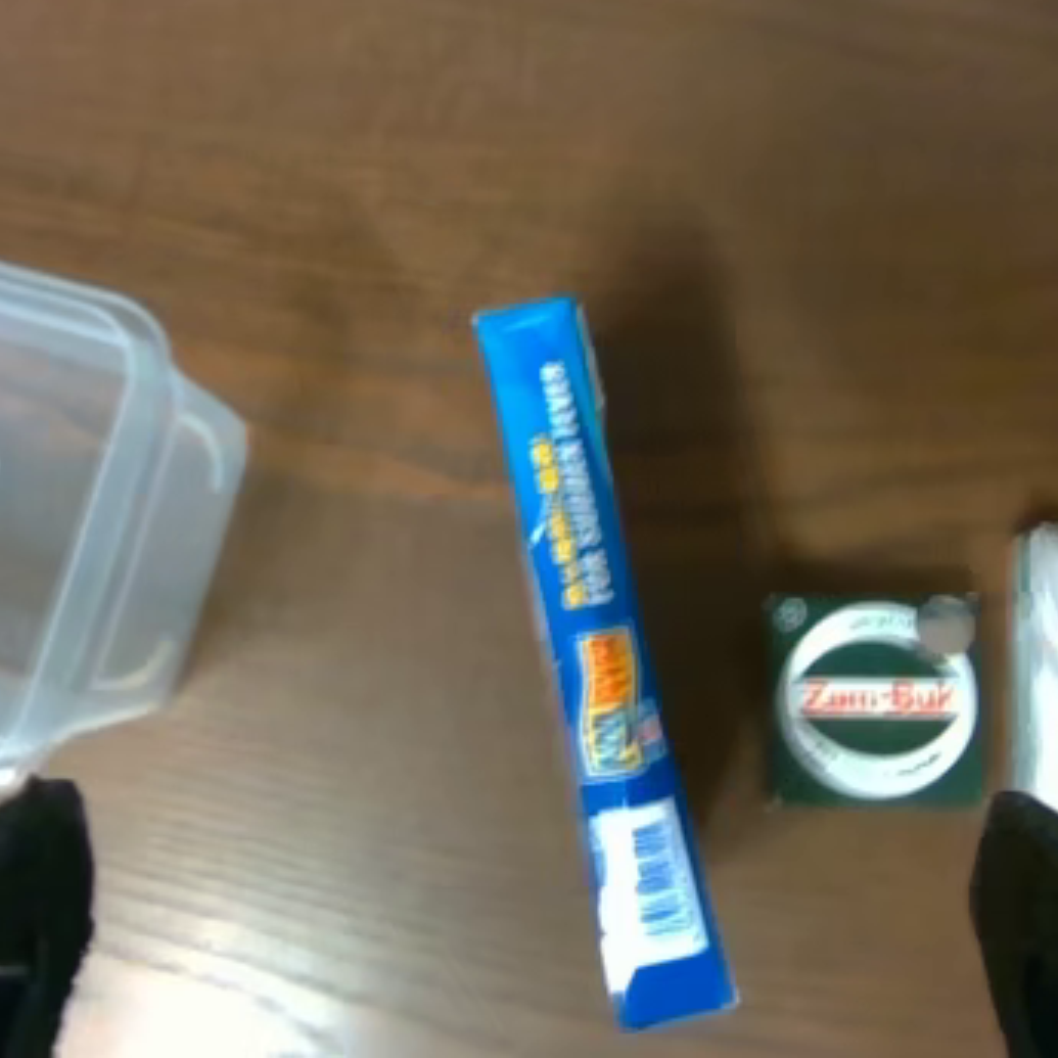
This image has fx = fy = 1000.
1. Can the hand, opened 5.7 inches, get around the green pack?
Yes
